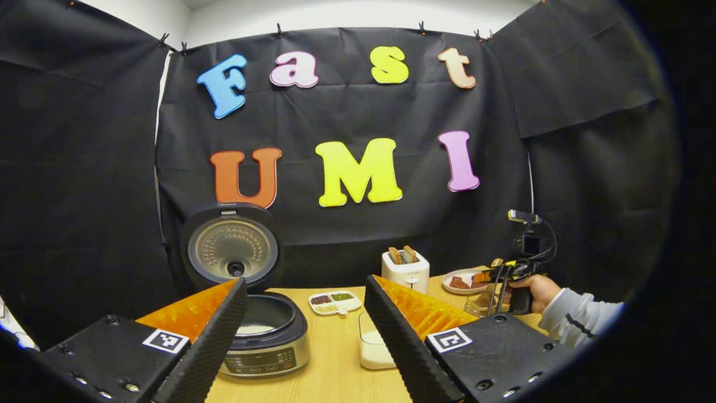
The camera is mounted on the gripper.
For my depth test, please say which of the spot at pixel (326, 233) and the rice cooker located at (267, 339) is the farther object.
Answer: The spot at pixel (326, 233)
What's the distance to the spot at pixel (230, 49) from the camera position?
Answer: 84.6 centimetres
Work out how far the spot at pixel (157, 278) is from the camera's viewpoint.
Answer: 73.2 centimetres
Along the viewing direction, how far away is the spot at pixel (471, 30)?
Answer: 105.0 centimetres
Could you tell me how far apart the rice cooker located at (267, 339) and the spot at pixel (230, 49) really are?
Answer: 127.7 centimetres
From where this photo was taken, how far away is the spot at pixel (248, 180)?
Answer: 88.3 centimetres
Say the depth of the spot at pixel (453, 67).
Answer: 96.7 centimetres
